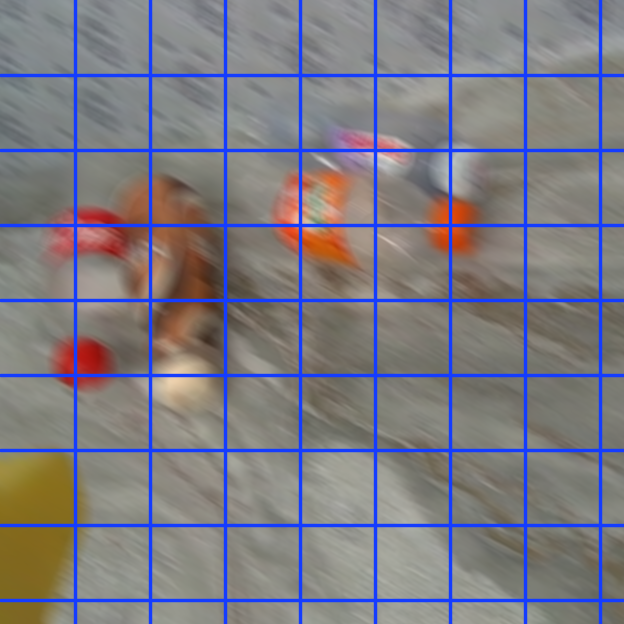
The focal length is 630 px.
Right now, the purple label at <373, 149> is 316 mm from the gripper tips.
